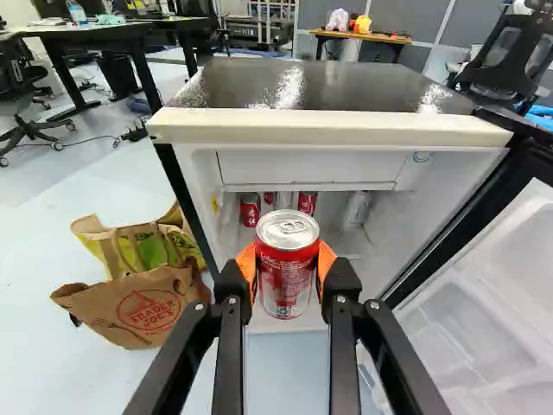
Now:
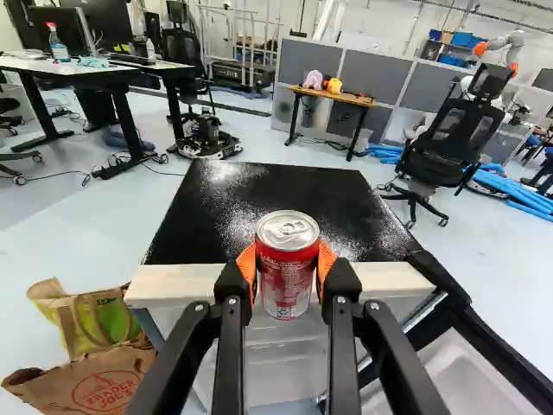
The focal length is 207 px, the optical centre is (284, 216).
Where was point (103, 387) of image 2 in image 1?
[145, 306]
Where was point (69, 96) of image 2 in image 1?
[93, 70]
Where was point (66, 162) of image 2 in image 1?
[97, 129]
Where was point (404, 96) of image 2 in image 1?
[445, 31]
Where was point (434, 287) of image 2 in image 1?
[510, 135]
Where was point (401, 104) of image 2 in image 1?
[441, 41]
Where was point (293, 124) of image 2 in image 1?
hidden
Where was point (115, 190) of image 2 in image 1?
[143, 151]
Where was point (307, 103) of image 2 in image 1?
[331, 50]
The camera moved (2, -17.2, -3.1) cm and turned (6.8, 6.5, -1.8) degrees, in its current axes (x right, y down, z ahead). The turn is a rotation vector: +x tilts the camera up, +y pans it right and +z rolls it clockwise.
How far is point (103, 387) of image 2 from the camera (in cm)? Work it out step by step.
Same point in image 1: (145, 306)
Lens distortion: too large to triangulate
Depth ≈ 59.5 cm
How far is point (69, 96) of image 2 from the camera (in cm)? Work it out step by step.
Same point in image 1: (93, 70)
Lens distortion: too large to triangulate
Depth ≈ 327.0 cm
